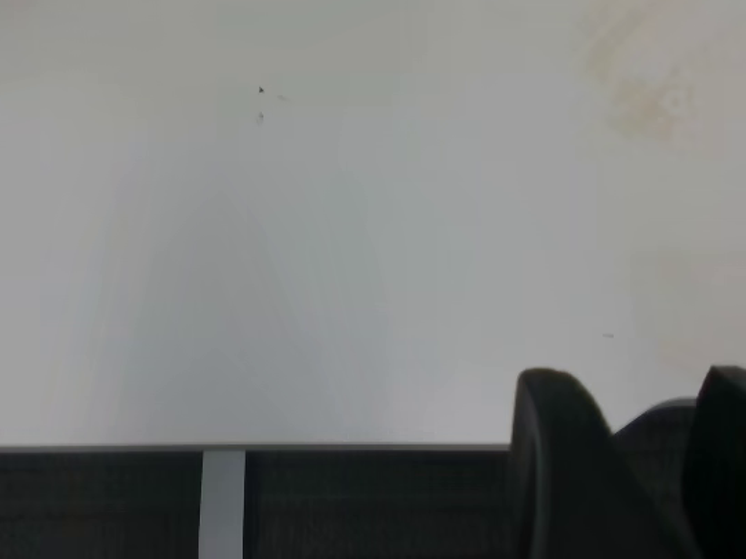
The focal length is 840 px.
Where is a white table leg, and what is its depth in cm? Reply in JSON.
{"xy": [219, 537], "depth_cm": 133.1}
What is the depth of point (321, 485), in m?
1.382
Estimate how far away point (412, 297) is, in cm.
50.2
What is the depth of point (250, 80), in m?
0.573
